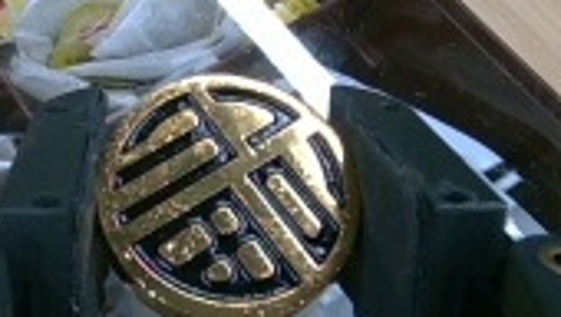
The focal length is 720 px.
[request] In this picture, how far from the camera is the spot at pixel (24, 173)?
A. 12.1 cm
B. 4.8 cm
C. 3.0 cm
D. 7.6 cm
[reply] D.
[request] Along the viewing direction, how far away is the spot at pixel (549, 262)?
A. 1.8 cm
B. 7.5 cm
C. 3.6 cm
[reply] B.
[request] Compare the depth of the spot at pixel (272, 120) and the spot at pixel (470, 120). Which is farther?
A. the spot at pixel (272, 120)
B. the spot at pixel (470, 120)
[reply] B.
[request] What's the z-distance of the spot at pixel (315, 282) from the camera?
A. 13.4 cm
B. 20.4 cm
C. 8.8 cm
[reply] C.
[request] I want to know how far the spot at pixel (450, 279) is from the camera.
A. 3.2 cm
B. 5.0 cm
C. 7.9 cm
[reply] C.
